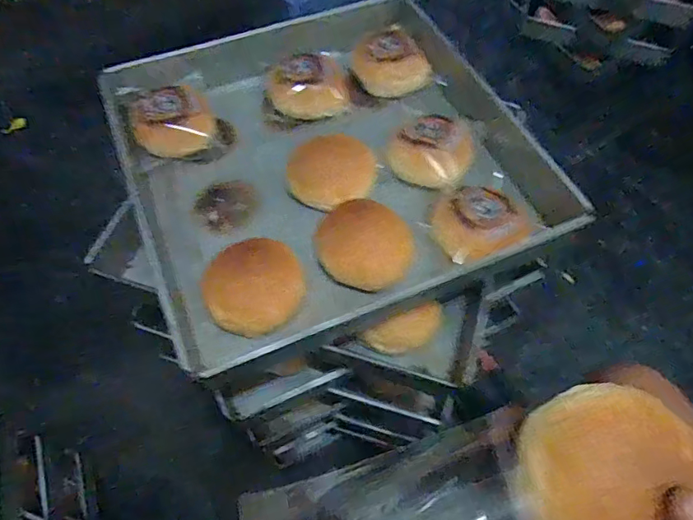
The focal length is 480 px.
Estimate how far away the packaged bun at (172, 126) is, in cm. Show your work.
Edge pixels: (128, 121), (216, 121)
Actual size: about 10.6 cm
Size in the image = 216 - 128 = 88 px
Distance from the camera = focal length * actual size / size in the image = 480 * 10.6 / 88 = 57.8 cm
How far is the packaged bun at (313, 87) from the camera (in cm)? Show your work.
Edge pixels: (265, 90), (349, 90)
Actual size: about 10.5 cm
Size in the image = 349 - 265 = 84 px
Distance from the camera = focal length * actual size / size in the image = 480 * 10.5 / 84 = 60.0 cm
